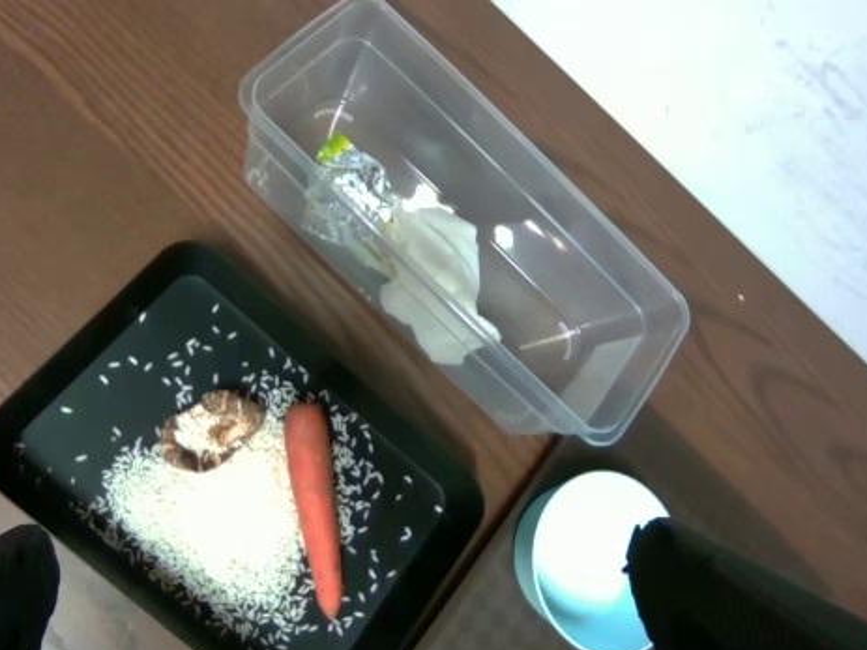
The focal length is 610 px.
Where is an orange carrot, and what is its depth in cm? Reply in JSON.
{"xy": [309, 448], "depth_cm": 38.9}
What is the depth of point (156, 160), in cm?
43.6
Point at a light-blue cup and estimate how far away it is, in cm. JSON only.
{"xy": [579, 521], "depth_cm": 45.0}
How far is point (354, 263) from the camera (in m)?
0.429
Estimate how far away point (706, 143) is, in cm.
53.1
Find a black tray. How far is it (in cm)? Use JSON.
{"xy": [193, 293], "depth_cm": 41.7}
